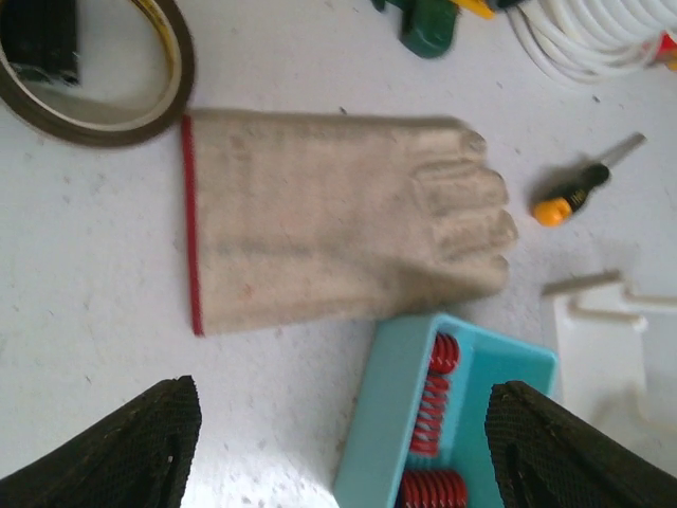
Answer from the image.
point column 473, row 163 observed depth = 31.7cm
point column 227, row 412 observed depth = 25.5cm
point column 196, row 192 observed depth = 23.7cm
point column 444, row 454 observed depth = 31.7cm
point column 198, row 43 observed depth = 25.2cm
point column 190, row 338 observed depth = 24.7cm
